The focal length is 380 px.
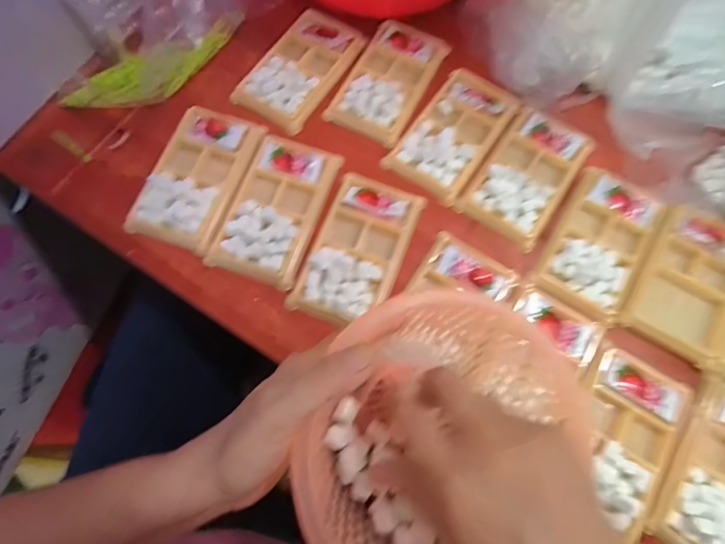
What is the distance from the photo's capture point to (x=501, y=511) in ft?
0.531

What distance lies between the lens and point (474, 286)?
33.0 cm

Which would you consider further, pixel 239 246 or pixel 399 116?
pixel 399 116

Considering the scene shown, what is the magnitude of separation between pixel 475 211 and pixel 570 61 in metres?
0.169

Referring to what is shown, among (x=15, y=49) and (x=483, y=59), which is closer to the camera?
(x=15, y=49)

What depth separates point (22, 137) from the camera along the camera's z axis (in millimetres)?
373

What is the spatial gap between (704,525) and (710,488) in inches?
1.08

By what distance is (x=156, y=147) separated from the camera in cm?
38.0

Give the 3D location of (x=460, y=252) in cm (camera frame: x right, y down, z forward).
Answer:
(8.6, -1.7, 33.8)

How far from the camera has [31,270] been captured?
1.552ft

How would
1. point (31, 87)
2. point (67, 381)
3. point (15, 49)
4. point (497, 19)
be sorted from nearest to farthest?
1. point (15, 49)
2. point (31, 87)
3. point (497, 19)
4. point (67, 381)

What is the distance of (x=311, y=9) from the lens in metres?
0.407

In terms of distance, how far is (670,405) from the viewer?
30.0 cm

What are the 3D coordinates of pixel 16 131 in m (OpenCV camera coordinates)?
(-0.324, -0.131, 0.365)

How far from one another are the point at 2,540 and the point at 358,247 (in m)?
0.280

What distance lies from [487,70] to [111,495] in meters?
0.452

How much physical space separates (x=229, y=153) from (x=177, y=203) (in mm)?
65

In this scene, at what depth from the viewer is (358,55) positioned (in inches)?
15.72

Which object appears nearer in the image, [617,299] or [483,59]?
[617,299]

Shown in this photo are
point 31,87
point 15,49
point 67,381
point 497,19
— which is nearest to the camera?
point 15,49

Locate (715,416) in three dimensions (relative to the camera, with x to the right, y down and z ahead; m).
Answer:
(0.278, 0.114, 0.299)

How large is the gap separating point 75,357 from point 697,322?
0.776 m

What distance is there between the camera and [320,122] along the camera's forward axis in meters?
0.383
